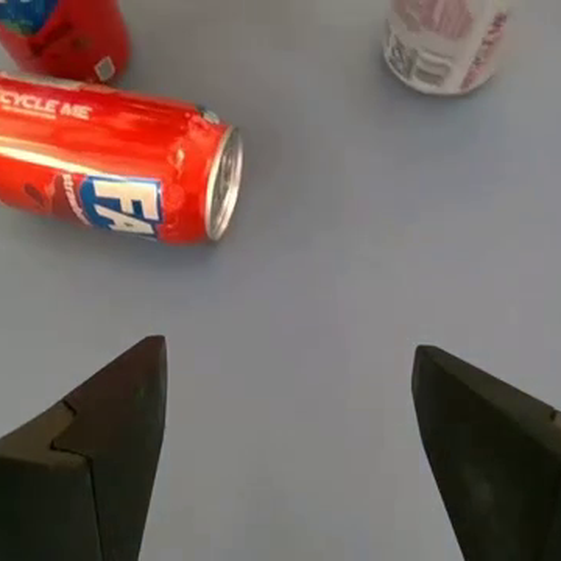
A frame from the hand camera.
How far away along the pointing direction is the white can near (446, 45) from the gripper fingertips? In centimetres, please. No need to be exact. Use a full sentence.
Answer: Moving straight along its axis, the tool tip reaches the level of the white can near (446, 45) after 18 centimetres.
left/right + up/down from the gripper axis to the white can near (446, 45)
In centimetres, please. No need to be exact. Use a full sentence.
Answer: The in-plane displacement from the gripper axis to the white can near (446, 45) amounts to 9 centimetres right and 8 centimetres up.
